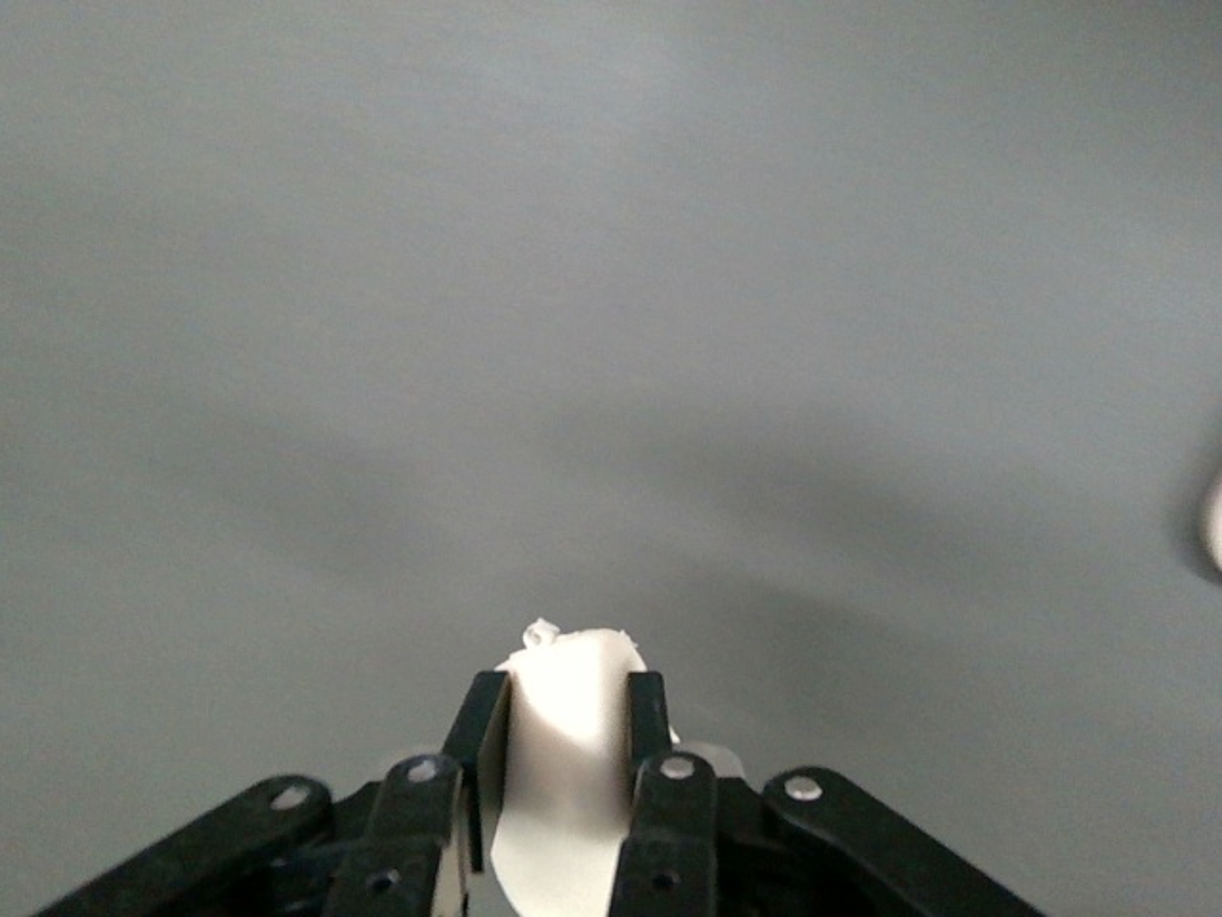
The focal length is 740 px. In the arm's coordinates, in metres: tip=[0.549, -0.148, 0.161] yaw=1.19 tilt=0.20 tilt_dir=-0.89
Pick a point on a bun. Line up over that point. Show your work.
Bun: pixel (566, 755)
Spot straight below the gripper: (570, 746)
Error right in the image ≈ 0.003 m
Error up in the image ≈ 0.011 m
Image right, in the arm's axes = (cos(yaw), sin(yaw)) = (cos(1.19), sin(1.19)) = (0.372, 0.928)
Image up, in the arm's axes = (-sin(yaw), cos(yaw)) = (-0.928, 0.372)
Move = error right · image right + error up · image up = 0.003 · (0.372, 0.928) + 0.011 · (-0.928, 0.372) = (-0.009, 0.007) m
Target = tip + move = (0.549, -0.148) + (-0.009, 0.007) = (0.540, -0.141) m
Distance to move = √((-0.009)² + 0.007²) = 0.011 m
Lined up before the move (within 0.02 m)? 0.011 < 0.02, so yes
